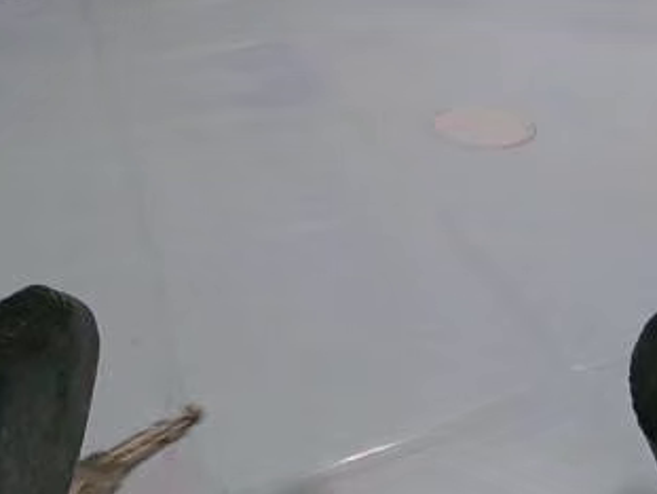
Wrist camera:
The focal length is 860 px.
1. Tell me the distance between the camera and point (417, 186). Report lengths in meters. No need to be exact. Format: JSON
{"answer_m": 0.38}
2. Taking point (651, 212) as the reference, how far behind it is point (288, 55) in depth, in meters? No need to be exact. Format: JSON
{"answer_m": 0.17}
3. Could you tell me how far apart point (288, 55) and point (5, 191) really are, in meters? No need to be exact. Format: JSON
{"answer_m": 0.22}
4. Depth of point (5, 191) minus depth of point (34, 419), in meters? No need to be exact. Format: JSON
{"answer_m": 0.28}
5. Find the distance between point (351, 178) and the camera. Report lengths in meters. No need to be exact. Format: JSON
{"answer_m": 0.38}
6. What is the depth value of point (146, 235), in meters? No need to be exact. Format: JSON
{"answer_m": 0.33}
